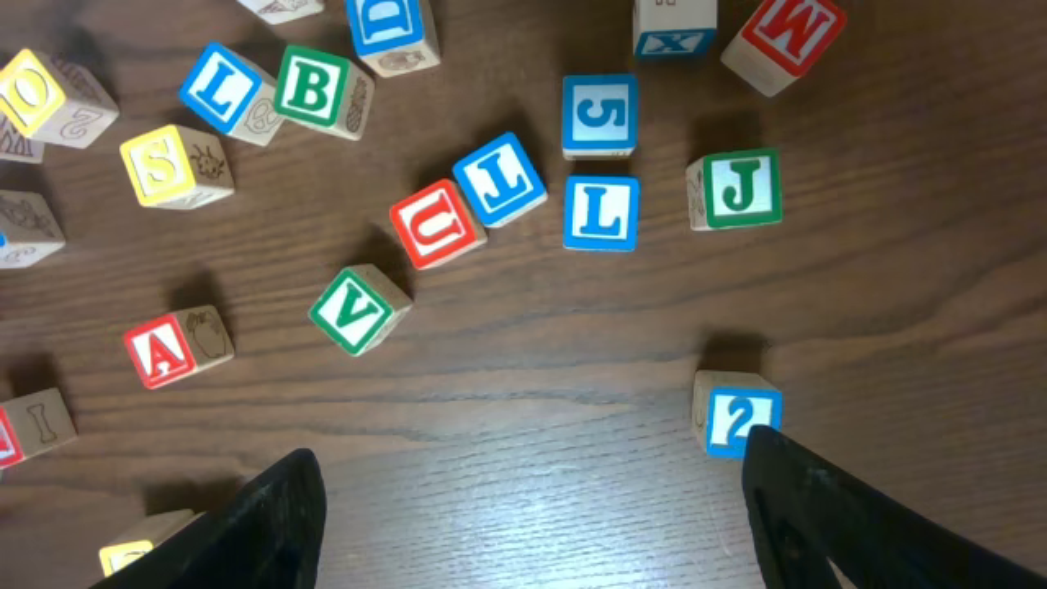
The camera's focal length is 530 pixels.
Operator: Do you know how wide the red-printed block seen at (437, 228) is (centimetres)?
Robot: 3.2 centimetres
Operator: How far off is the cube seen at (732, 179) from whoever took this picture (centimetres)?
Robot: 21.2 centimetres
